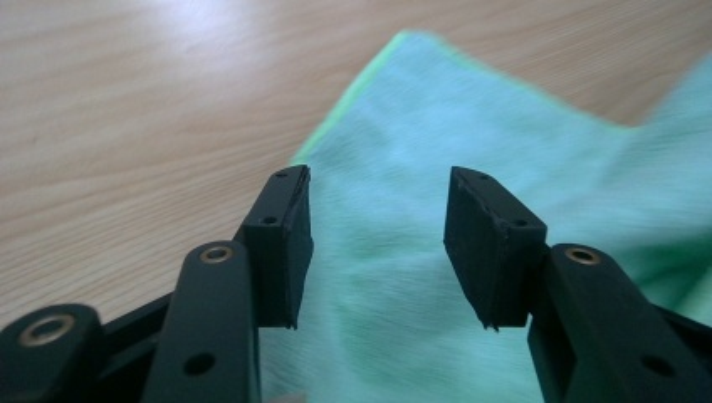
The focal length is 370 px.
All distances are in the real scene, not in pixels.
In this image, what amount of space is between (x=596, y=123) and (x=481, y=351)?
0.522ft

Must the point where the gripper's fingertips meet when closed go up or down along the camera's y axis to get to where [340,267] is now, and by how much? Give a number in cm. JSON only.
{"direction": "down", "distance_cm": 2.5}

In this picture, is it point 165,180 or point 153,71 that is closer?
point 165,180

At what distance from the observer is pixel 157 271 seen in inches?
5.57

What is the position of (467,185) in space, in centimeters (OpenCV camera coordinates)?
(3.0, -0.4, 9.9)

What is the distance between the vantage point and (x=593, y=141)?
0.679 ft

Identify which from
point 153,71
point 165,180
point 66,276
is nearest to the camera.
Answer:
point 66,276

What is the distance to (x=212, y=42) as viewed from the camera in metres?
0.210

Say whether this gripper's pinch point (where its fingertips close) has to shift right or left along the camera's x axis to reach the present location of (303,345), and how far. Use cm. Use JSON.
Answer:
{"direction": "left", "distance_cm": 2.9}

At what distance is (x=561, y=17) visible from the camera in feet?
0.881

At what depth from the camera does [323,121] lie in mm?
190

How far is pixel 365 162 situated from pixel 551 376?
0.418 feet

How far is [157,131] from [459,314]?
0.161 metres

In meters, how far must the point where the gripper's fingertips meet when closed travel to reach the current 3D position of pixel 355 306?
0.052

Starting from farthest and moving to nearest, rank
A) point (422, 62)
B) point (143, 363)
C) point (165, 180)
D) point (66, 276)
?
point (422, 62)
point (165, 180)
point (66, 276)
point (143, 363)

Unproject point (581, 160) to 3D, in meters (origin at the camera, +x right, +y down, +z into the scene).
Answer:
(0.124, -0.023, 0.198)

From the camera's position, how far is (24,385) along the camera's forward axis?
0.153ft

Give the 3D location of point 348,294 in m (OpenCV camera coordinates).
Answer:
(-0.003, 0.037, 0.146)

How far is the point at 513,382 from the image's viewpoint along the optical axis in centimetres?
13.7

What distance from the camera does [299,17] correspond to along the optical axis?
9.07 inches

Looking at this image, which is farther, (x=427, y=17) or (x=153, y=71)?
(x=427, y=17)

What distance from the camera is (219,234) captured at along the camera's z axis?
152 millimetres

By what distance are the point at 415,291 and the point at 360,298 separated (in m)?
0.023

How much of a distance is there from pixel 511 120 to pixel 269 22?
157 millimetres

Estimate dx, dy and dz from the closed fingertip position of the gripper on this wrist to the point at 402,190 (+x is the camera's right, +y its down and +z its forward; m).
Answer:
(0.012, -0.007, 0.062)

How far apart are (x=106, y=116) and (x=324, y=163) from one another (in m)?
0.108
